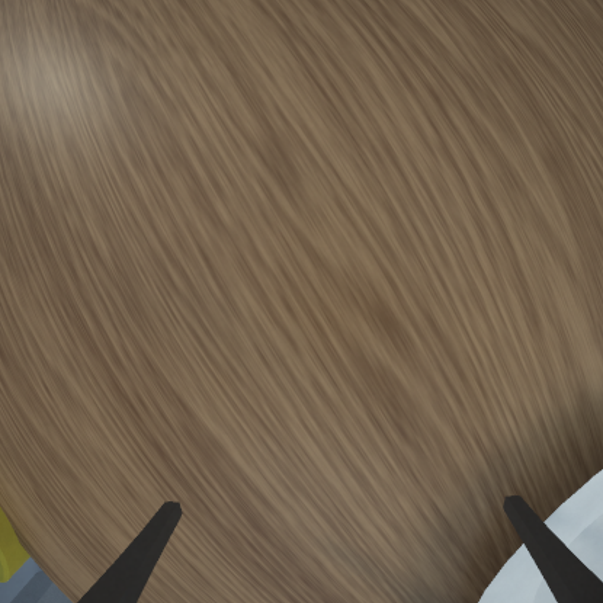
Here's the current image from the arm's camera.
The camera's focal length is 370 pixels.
The lateral shift required before the jaws line up with point (50,175) is 12.2 centimetres to the left.
In gripper coordinates, the offset from the fingertips to point (439,227) is 3.3 centimetres to the right, 8.2 centimetres up and 3.5 centimetres forward.
Aligning the fingers with point (50,175), as seen in the wrist camera, takes a vertical move of 11.4 centimetres up.
Projected onto the approach axis, the distance from the fingertips to point (50,175) comes to 3.9 centimetres.
